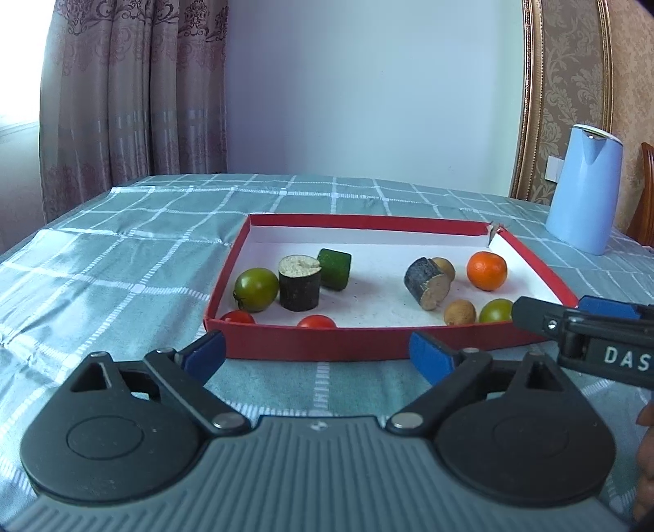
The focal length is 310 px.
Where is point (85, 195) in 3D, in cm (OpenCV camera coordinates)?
(-72.3, -19.9, 72.3)

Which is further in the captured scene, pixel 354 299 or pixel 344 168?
pixel 344 168

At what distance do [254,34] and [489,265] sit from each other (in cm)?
130.2

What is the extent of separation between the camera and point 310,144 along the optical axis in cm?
118.3

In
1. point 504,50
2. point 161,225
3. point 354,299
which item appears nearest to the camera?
point 354,299

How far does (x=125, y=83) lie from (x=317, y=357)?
947mm

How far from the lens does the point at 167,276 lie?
27.3 cm

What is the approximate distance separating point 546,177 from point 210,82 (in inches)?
55.21

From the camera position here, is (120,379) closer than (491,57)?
Yes

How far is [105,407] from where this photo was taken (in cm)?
5.4

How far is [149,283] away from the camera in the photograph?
25.9 centimetres

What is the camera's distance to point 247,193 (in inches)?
20.26

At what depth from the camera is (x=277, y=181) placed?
620mm

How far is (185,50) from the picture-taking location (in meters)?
0.912

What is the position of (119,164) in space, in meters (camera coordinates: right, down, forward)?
(-0.610, -0.290, 0.752)

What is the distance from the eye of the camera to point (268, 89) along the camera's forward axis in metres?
1.124

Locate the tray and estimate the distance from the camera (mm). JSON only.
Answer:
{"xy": [348, 348], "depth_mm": 185}

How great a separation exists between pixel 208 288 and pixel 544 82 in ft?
3.830
